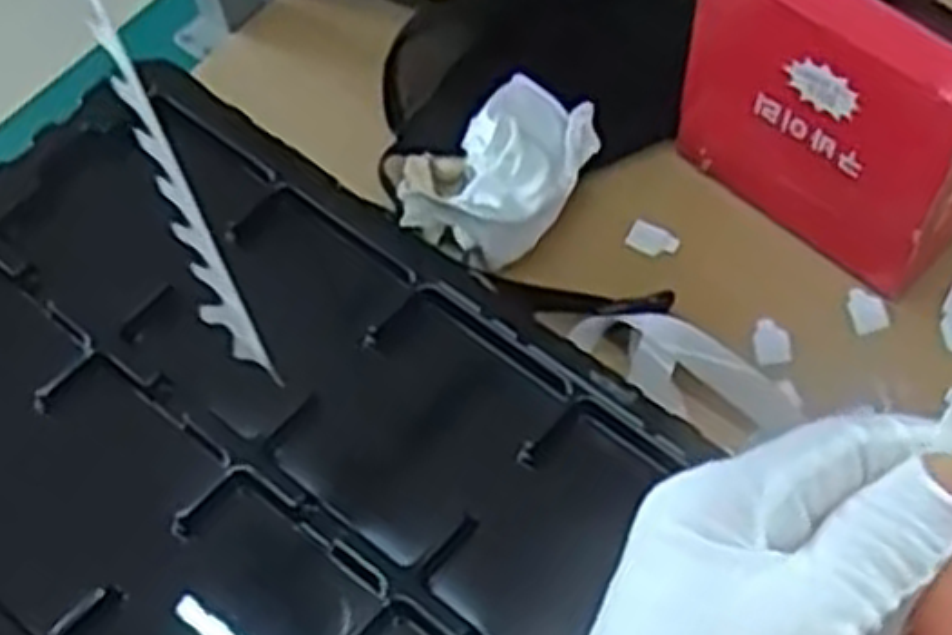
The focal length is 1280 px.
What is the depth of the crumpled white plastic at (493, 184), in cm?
69.0
